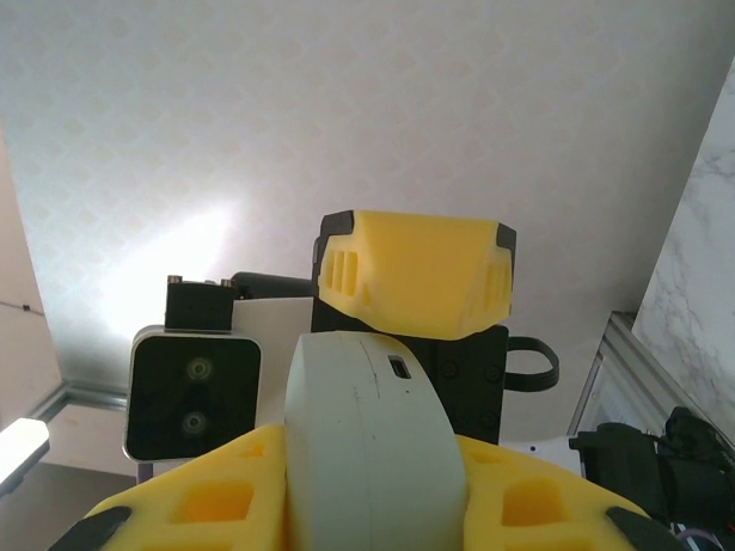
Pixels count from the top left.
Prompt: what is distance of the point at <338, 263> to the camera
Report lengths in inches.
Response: 4.8 inches

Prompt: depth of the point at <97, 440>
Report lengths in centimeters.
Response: 191.9 centimeters

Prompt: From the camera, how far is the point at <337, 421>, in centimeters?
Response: 7.3 centimeters

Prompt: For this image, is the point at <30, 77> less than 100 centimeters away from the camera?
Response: Yes

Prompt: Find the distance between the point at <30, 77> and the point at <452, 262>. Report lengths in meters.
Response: 0.775 meters

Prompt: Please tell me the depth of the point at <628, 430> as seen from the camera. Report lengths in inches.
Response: 18.0 inches

